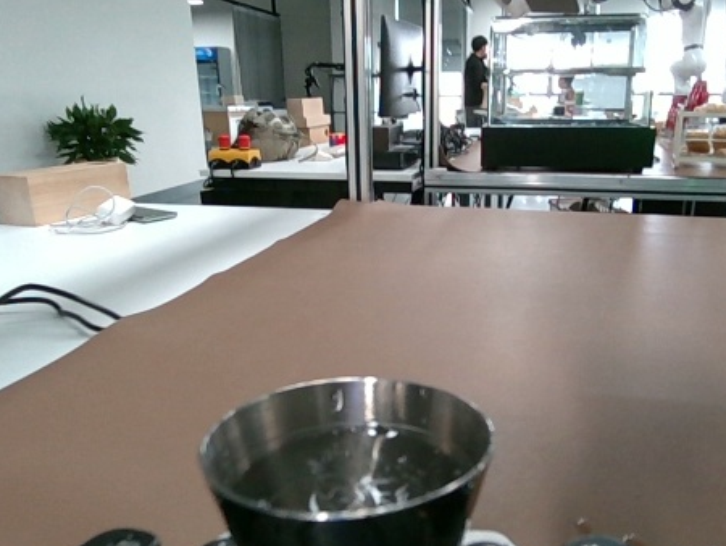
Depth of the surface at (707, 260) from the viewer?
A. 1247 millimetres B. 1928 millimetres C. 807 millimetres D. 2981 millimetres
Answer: C
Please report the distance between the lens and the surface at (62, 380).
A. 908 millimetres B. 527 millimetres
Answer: B
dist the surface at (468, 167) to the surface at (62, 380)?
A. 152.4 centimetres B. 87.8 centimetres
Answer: A
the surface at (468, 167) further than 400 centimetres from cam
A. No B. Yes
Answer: A
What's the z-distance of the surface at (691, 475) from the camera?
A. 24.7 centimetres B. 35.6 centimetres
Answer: B
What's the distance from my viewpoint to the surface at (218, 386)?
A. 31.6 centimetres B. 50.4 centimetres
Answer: B
